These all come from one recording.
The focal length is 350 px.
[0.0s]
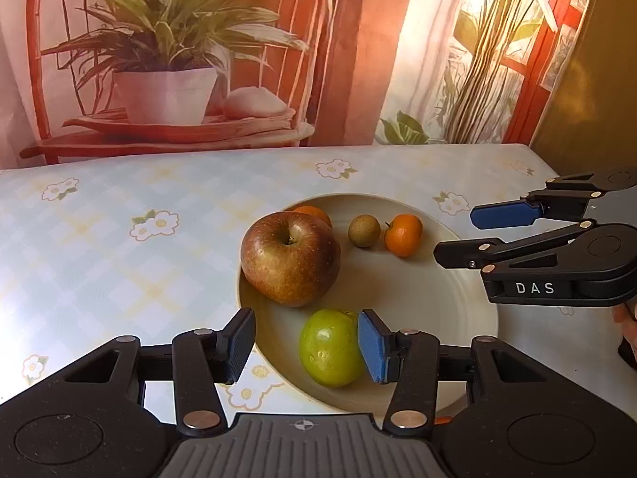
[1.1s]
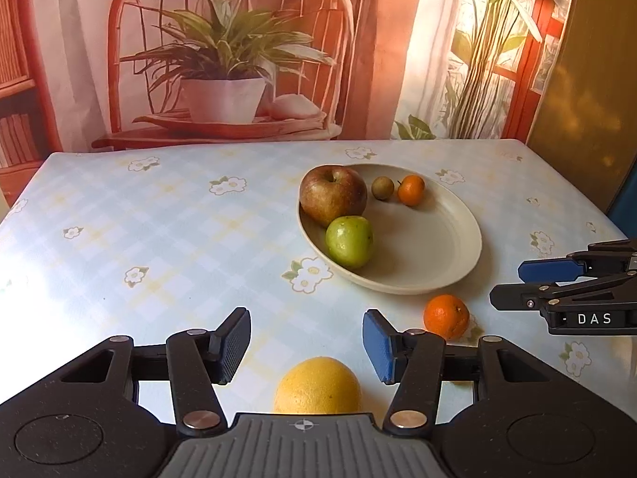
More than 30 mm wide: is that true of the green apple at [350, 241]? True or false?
true
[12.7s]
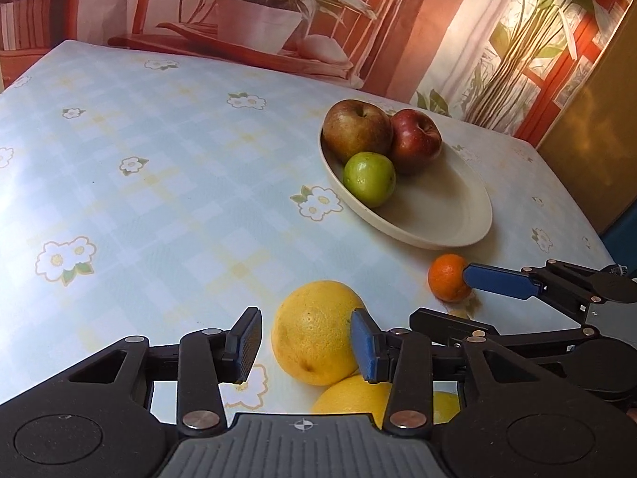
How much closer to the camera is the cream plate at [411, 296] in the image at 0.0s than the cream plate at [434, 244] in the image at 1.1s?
90 mm
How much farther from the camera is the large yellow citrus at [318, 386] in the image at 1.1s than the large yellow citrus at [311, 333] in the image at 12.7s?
28 mm
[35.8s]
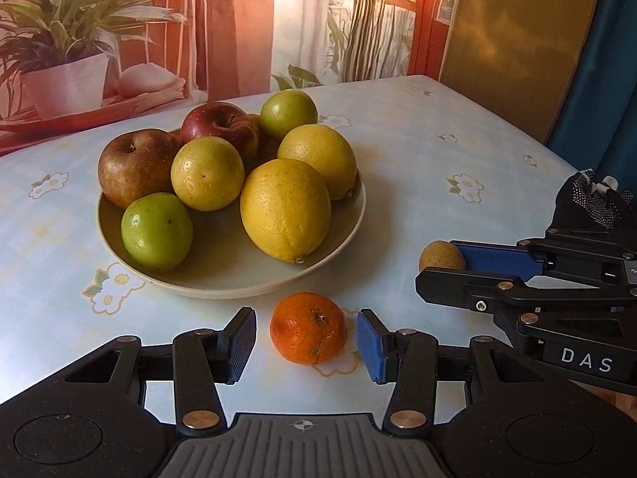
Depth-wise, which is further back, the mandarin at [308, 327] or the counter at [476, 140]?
the counter
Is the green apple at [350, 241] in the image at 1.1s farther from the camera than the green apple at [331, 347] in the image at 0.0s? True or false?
true
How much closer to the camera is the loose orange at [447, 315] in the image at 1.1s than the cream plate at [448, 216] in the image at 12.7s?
77 mm
